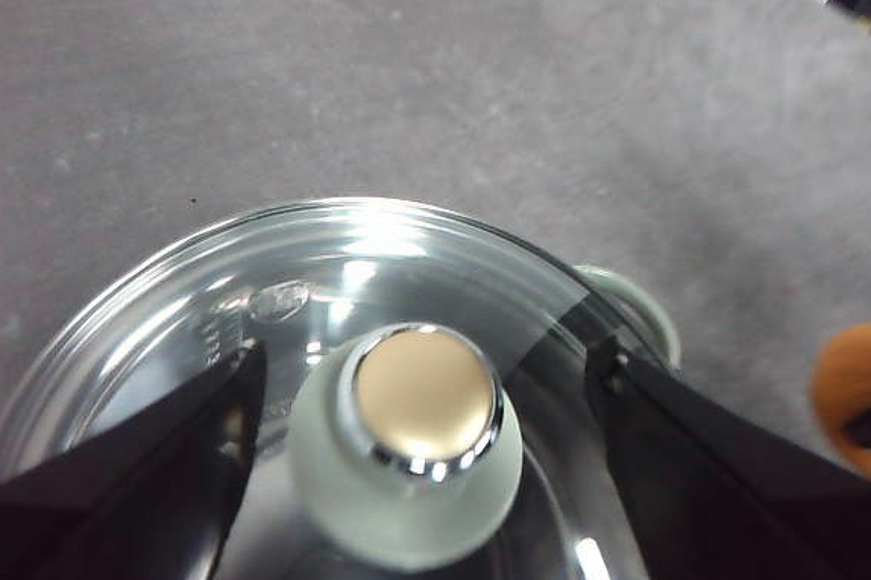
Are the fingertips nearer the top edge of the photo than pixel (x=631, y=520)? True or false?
true

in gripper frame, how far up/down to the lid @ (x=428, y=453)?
down 0.046 m

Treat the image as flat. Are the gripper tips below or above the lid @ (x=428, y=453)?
above

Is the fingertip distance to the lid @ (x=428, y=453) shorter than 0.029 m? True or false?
false

